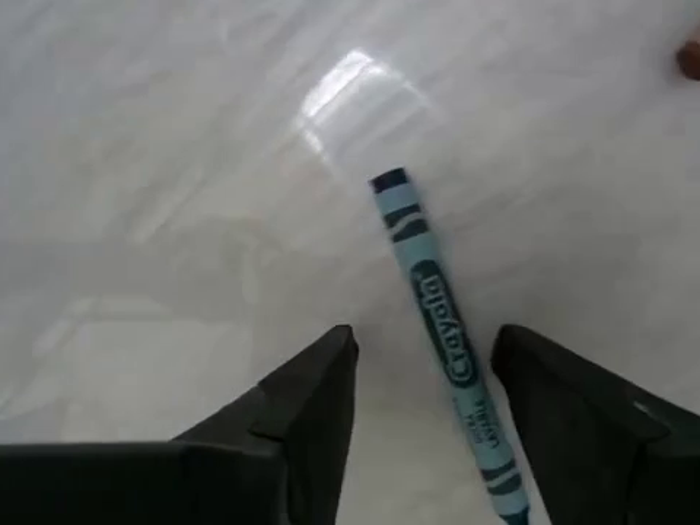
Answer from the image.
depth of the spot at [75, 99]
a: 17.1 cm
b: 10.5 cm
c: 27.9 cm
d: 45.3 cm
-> b
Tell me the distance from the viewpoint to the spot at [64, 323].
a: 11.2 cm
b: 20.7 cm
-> a
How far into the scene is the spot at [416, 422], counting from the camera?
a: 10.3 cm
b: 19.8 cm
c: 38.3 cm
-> a
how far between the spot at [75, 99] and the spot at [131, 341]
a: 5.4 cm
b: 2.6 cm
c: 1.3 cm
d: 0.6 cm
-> a
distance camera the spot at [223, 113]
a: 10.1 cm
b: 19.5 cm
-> a
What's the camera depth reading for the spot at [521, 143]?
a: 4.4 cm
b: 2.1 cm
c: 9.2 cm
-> c
